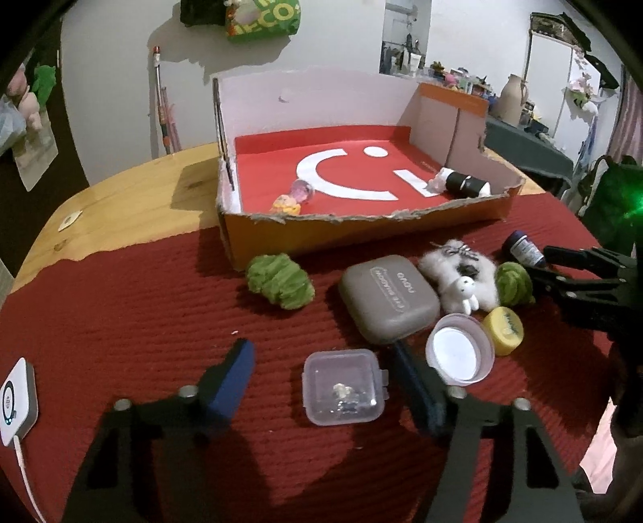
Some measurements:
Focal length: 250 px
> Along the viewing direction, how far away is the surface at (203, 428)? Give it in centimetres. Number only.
6
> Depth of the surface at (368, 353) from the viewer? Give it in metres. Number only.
0.11
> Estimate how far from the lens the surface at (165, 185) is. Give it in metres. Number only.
0.25
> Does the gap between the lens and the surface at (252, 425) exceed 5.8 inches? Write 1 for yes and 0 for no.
0
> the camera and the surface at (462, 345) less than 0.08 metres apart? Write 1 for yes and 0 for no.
0
